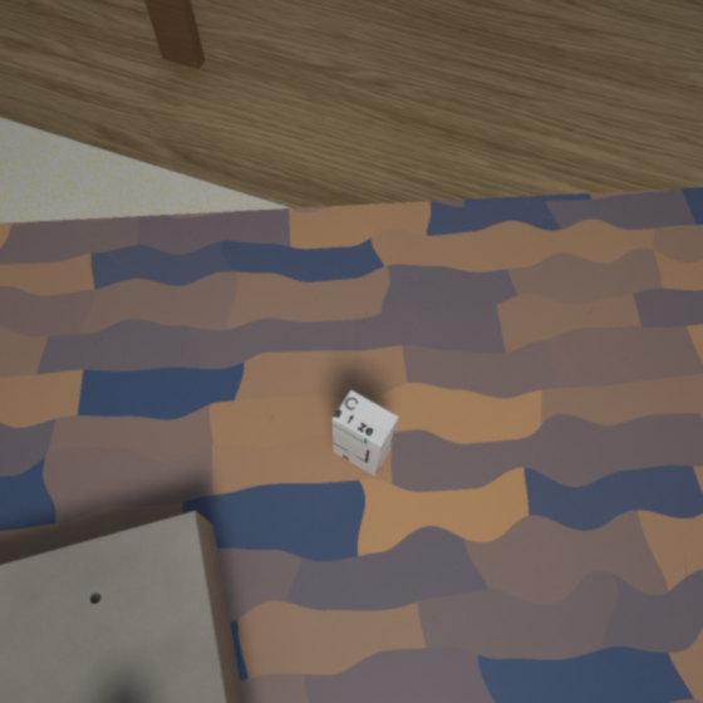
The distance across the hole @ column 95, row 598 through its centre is 0.005 m.
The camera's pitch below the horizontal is 64°.
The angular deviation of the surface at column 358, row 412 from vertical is 90°.
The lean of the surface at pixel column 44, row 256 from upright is 90°.
